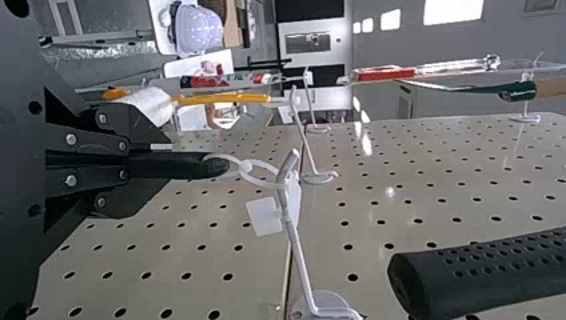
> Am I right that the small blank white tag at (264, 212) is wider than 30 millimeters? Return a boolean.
false
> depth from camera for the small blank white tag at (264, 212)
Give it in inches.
5.2 inches
